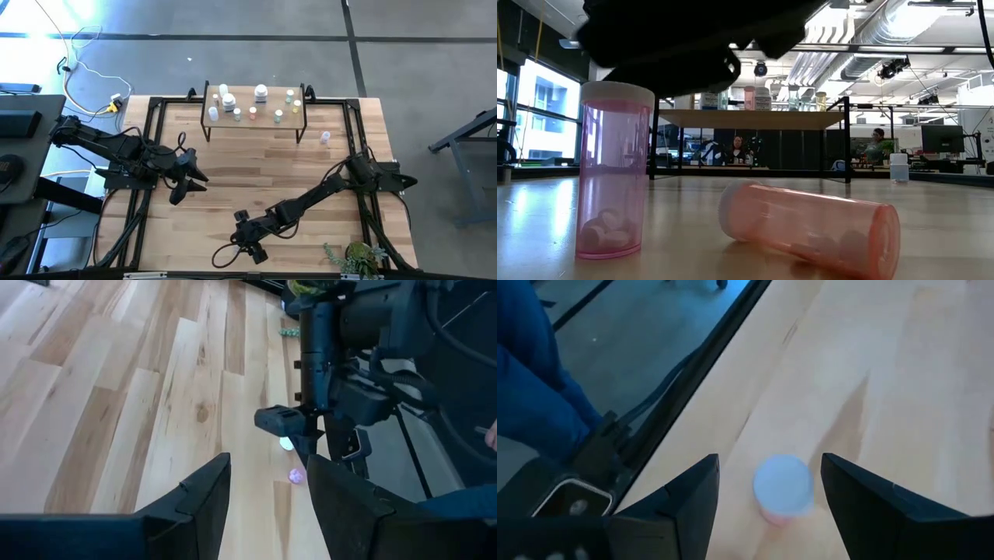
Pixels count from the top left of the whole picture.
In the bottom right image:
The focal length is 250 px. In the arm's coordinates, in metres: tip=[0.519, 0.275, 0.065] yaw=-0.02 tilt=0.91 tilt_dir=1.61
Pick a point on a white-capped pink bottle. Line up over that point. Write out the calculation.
White-capped pink bottle: pixel (782, 488)
Where the gripper would land: (774, 463)
Gap right in the picture: about 0.003 m
Gap up in the picture: about -0.010 m
Picture right, in the arm's axes = (cos(yaw), sin(yaw)) = (cos(-0.02), sin(-0.02)) = (1.000, -0.020)
Picture up, in the arm's axes = (-sin(yaw), cos(yaw)) = (0.020, 1.000)
Move = gap right * picture right + gap up * picture up = 0.003 * (1.000, -0.020) + (-0.010) * (0.020, 1.000) = (0.003, -0.010) m
New position = tip + move = (0.519, 0.275) + (0.003, -0.010) = (0.522, 0.265) m
Length of the move = sqrt(0.003^2 + (-0.010)^2) = 0.010 m
Lined up to begin with (within 0.02 m)? 0.010 < 0.02, so yes
